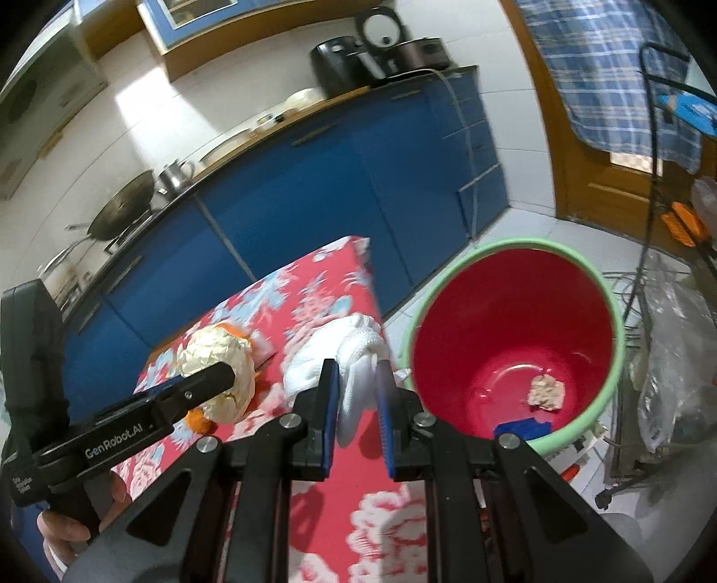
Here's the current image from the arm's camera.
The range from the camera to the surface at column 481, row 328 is 0.390 m.
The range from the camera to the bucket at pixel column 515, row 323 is 0.381 m.
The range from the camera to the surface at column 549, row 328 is 0.347 m.
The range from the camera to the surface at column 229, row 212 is 0.651 m.
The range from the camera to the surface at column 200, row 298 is 0.684 m.
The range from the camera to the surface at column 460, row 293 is 0.345 m.
